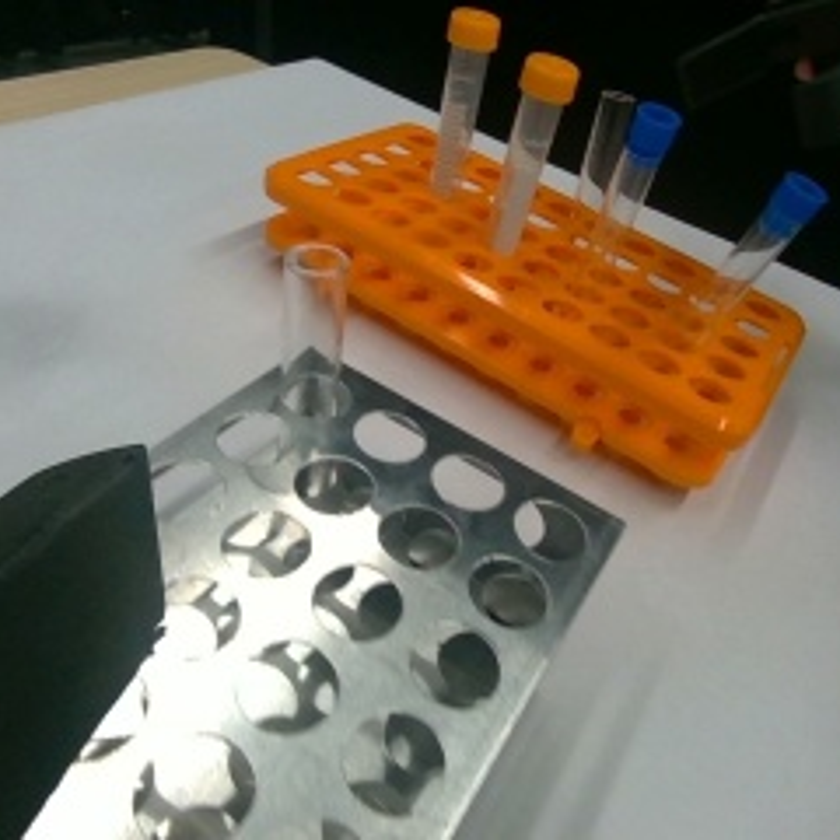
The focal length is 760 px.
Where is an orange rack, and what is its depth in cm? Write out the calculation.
Position in the image: (579, 327)
Endpoints: (269, 169), (764, 416)
Size in pixels = sqrt((764 - 269)**2 + (416 - 169)**2) = 553 px
Physical size ~ 24.1 cm
Distance = focal length * physical size / size in pixels = 760 * 24.1 / 553 = 33.1 cm
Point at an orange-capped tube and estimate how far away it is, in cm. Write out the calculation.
Position in the image: (547, 75)
Endpoints: (493, 247), (556, 57)
Size in pixels = sqrt((556 - 493)**2 + (247 - 57)**2) = 200 px
Physical size ~ 7.9 cm
Distance = focal length * physical size / size in pixels = 760 * 7.9 / 200 = 30.0 cm
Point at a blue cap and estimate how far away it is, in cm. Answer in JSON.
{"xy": [656, 120], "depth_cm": 26.9}
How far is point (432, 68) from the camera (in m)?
1.278
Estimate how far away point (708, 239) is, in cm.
51.7
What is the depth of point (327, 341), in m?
0.188
